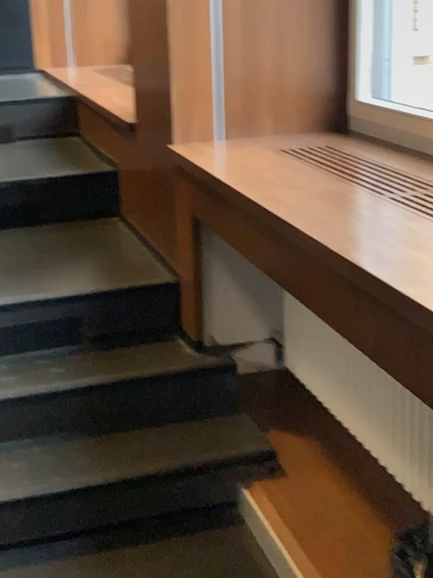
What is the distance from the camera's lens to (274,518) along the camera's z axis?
2657 mm

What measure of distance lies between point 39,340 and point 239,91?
106cm

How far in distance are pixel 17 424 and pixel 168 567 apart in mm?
647

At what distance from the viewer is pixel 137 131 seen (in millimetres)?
3890

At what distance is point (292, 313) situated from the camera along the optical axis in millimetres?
3320

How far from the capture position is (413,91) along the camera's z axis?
3.24 metres

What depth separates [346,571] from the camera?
7.82ft

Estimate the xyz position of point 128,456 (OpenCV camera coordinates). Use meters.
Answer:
(-0.26, 0.48, 2.80)

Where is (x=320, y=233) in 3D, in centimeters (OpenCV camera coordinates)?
(23, -12, 209)

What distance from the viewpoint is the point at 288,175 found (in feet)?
8.52

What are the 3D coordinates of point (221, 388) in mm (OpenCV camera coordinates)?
(16, 316, 3078)

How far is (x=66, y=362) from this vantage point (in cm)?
309

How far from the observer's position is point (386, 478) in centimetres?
270

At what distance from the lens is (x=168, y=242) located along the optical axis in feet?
11.3
